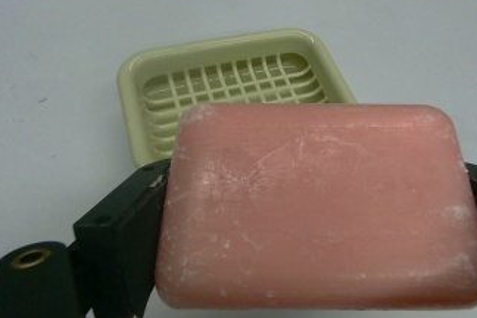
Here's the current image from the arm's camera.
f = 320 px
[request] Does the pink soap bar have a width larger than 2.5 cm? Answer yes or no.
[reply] Yes
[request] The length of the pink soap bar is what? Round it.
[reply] I'd put the pink soap bar at 7 cm.
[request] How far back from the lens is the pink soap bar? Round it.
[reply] Somewhere near 7 cm.
